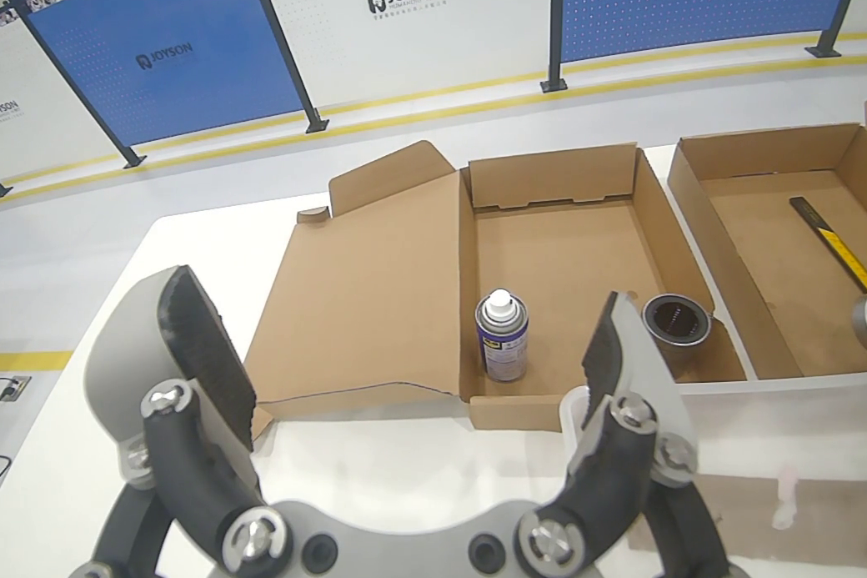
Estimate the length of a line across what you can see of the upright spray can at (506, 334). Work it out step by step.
Real size ≈ 3.9 cm
Edges: (479, 340), (527, 330)
Apparent size = √((527 - 479)² + (340 - 330)²) = 49 px
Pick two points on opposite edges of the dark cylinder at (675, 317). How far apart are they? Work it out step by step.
Real size ≈ 5.2 cm
Edges: (661, 294), (696, 350)
Apparent size = √((696 - 661)² + (350 - 294)²) = 66 px
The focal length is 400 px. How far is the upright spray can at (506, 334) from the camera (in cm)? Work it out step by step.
Depth = focal length · real size / apparent size = 400 · 3.9 / 49 = 31.8 cm
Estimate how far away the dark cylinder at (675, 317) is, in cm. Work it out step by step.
Depth = focal length · real size / apparent size = 400 · 5.2 / 66 = 31.5 cm
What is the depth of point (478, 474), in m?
0.346
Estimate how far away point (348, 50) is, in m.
2.256
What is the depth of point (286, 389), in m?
0.422
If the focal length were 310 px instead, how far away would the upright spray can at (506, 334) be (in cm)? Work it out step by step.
Depth = focal length · real size / apparent size = 310 · 3.9 / 49 = 24.7 cm
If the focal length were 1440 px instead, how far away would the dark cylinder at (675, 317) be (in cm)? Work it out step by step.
Depth = focal length · real size / apparent size = 1440 · 5.2 / 66 = 113.5 cm
